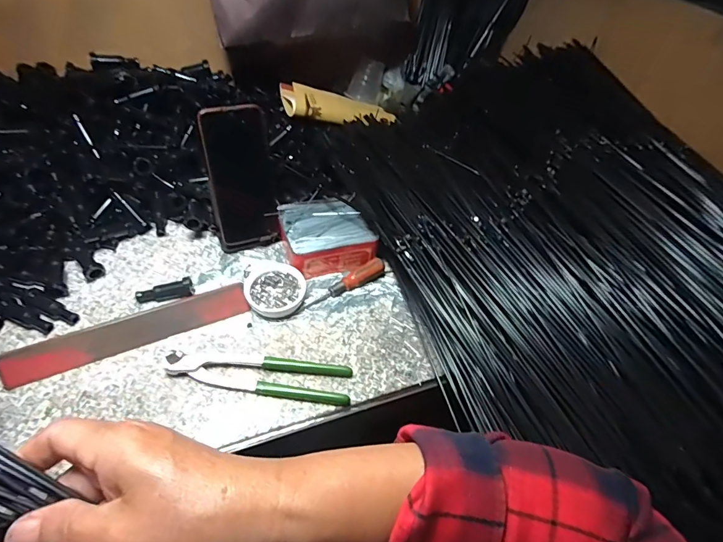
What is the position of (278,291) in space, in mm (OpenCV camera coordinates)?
(-106, 26, 522)

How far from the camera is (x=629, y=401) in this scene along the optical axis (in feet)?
1.271

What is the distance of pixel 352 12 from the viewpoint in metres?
0.614

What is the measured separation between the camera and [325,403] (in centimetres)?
43.8

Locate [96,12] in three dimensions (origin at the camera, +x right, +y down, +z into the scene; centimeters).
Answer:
(-39.5, -38.5, 61.9)

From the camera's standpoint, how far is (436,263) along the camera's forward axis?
498mm

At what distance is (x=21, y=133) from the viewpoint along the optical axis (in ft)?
1.837

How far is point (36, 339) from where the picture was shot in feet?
1.520

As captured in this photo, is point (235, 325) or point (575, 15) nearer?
point (235, 325)

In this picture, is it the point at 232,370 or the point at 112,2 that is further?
the point at 112,2

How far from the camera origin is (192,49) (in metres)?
0.713

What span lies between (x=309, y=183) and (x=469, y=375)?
36.1 centimetres

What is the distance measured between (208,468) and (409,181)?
44.8 centimetres

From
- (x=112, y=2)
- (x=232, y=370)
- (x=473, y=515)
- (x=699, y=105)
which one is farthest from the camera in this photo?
(x=112, y=2)

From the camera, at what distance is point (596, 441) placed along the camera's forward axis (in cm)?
39.0

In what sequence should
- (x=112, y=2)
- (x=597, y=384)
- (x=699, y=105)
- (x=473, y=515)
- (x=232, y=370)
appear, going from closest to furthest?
1. (x=473, y=515)
2. (x=597, y=384)
3. (x=232, y=370)
4. (x=699, y=105)
5. (x=112, y=2)

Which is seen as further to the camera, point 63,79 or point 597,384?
point 63,79

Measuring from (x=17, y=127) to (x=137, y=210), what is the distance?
0.646 feet

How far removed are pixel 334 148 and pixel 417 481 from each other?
49.6cm

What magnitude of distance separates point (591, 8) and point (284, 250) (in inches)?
22.95

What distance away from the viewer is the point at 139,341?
1.536ft

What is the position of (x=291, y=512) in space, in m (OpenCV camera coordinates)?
(-0.032, 0.108, 0.182)

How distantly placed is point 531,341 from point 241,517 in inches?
13.90
